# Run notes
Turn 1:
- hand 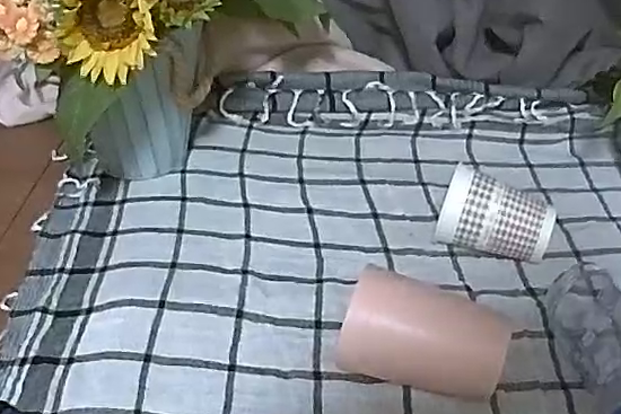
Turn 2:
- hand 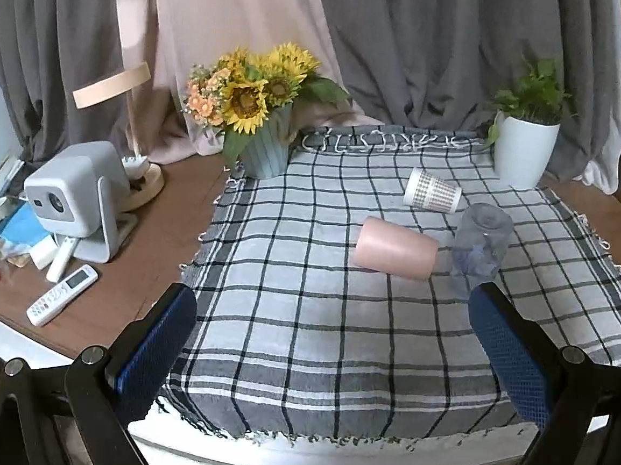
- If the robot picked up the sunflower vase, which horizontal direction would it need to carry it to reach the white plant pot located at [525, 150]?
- right
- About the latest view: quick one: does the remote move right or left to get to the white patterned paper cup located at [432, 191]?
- right
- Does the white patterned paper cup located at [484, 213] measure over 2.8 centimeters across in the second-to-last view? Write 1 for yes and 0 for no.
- 1
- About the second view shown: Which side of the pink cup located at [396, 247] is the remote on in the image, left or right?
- left
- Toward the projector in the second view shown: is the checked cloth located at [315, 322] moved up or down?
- up
